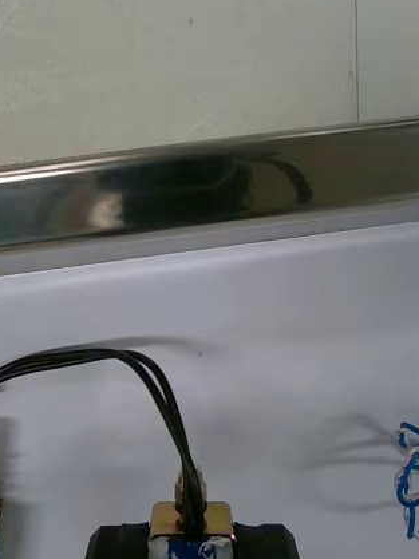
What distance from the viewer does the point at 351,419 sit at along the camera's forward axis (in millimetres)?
128

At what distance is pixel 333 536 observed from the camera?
13.8 centimetres

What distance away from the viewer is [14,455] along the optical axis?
4.81 inches

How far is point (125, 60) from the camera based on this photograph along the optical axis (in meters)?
0.102

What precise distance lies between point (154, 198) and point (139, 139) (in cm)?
3.0

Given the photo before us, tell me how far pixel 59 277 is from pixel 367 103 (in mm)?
73

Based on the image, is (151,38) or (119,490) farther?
(119,490)

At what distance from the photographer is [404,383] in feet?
0.416

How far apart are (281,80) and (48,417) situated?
0.090 m

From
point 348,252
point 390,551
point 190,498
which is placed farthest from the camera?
point 390,551

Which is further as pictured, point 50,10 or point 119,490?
point 119,490

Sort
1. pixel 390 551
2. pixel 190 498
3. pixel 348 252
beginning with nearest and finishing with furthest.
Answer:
pixel 190 498 < pixel 348 252 < pixel 390 551

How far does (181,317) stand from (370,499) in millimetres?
71

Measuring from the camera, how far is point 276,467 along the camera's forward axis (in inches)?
5.12

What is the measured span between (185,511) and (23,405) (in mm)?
47

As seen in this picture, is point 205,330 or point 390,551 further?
point 390,551

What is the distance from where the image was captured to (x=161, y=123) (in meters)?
0.106

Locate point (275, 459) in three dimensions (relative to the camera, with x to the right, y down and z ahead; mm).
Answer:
(16, 45, 129)

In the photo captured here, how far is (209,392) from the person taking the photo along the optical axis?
0.402 feet

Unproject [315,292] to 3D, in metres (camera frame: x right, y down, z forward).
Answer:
(0.024, 0.003, 0.118)

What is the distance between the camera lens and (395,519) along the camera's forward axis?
138 mm

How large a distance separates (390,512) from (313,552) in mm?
23

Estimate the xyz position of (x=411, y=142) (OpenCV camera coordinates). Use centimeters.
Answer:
(3.2, -2.2, 8.4)
